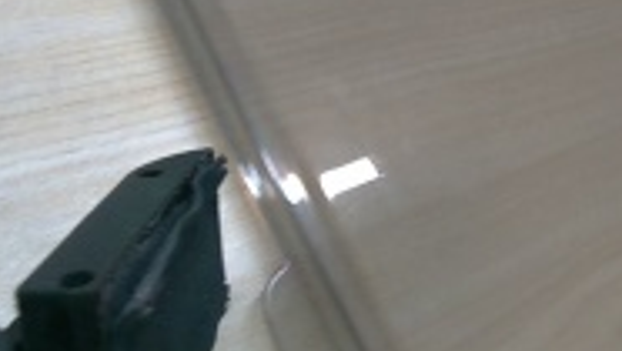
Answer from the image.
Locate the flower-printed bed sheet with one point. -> I can't answer that: there isn't a flower-printed bed sheet in the photo.
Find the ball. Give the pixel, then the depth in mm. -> This image doesn't seem to have a ball in it.
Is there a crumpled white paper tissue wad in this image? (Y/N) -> N
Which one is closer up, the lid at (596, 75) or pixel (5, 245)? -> Pixel (5, 245) is in front.
